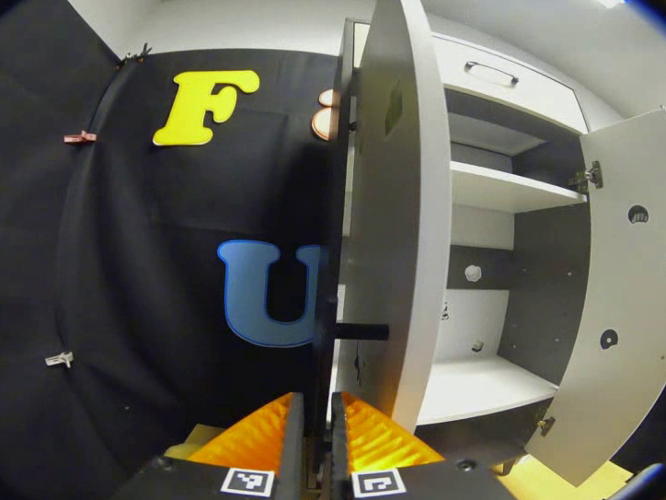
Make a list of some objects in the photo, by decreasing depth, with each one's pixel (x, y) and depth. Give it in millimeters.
- blue letter U: [247, 262], 737 mm
- yellow letter F: [184, 125], 704 mm

